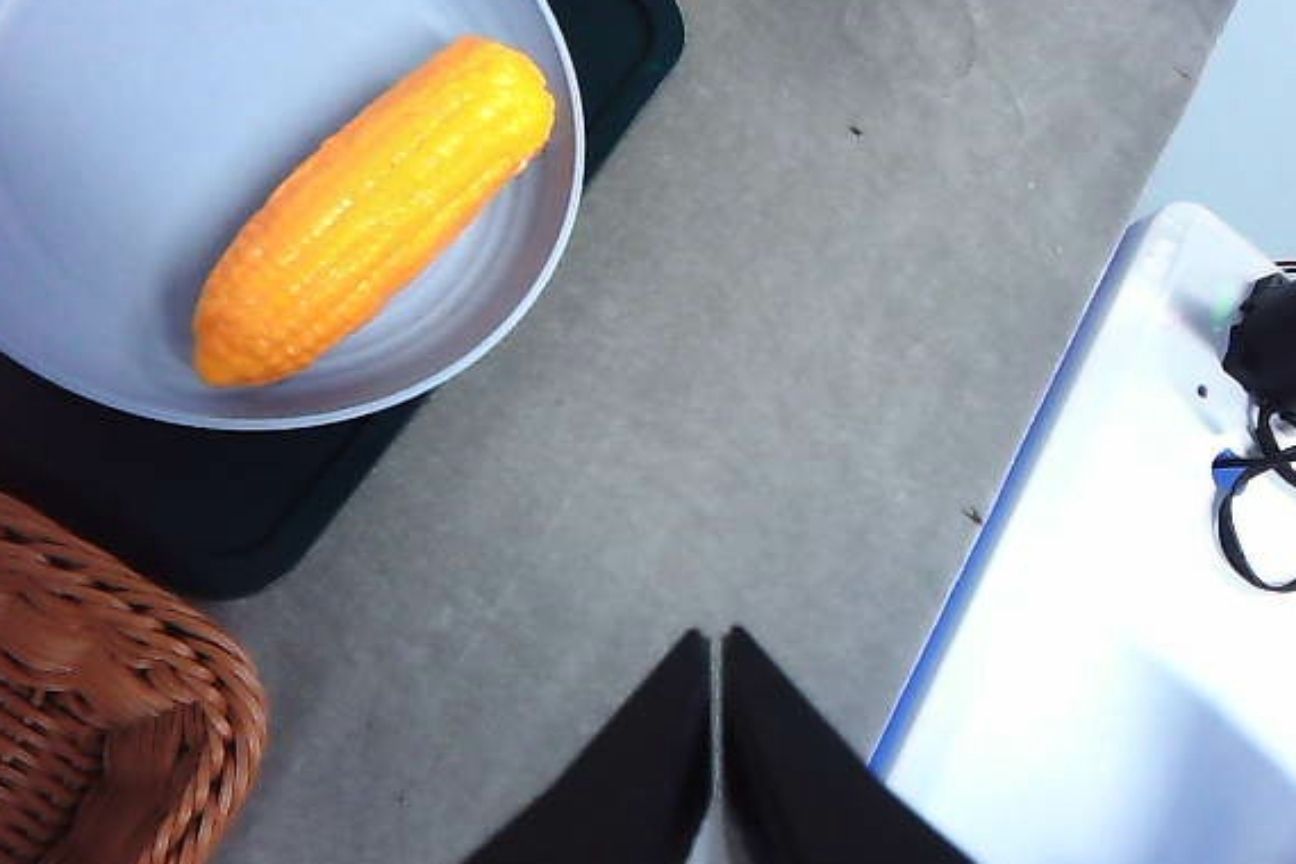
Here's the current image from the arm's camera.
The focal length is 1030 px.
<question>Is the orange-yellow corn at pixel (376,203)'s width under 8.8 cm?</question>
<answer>Yep.</answer>
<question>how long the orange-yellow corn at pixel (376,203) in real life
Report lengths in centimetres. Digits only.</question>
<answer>13.9</answer>
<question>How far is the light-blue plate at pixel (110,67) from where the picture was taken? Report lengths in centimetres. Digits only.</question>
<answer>32.3</answer>
